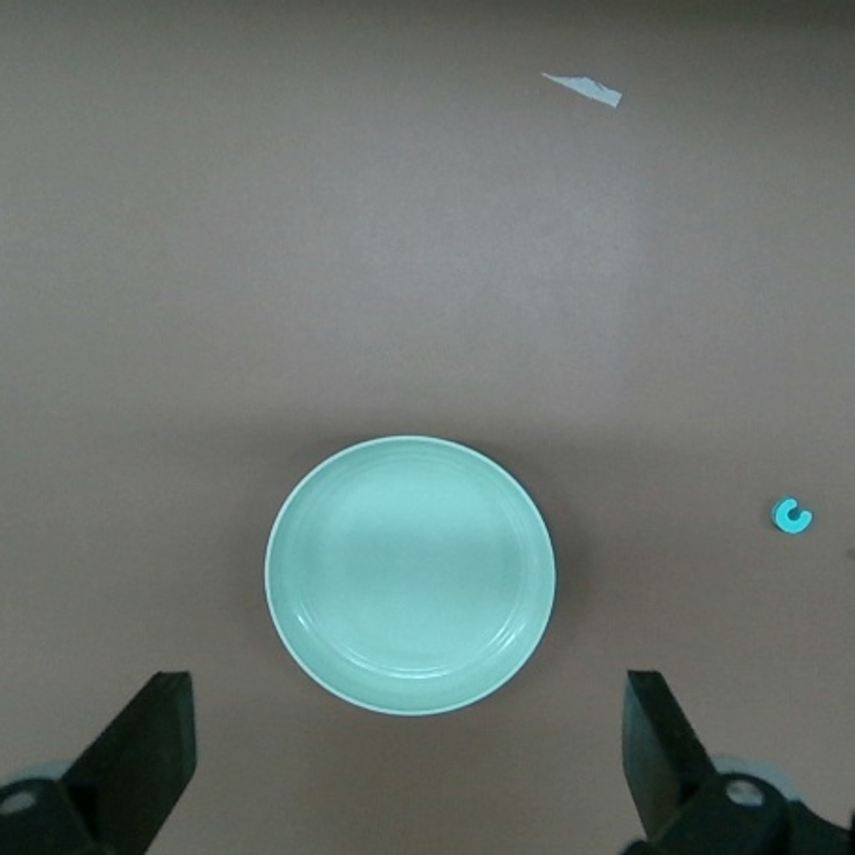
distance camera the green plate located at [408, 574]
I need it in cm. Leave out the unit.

51.8

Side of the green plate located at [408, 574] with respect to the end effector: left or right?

left

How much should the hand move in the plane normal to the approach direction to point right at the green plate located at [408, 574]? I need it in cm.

left 2.5 / down 8.4

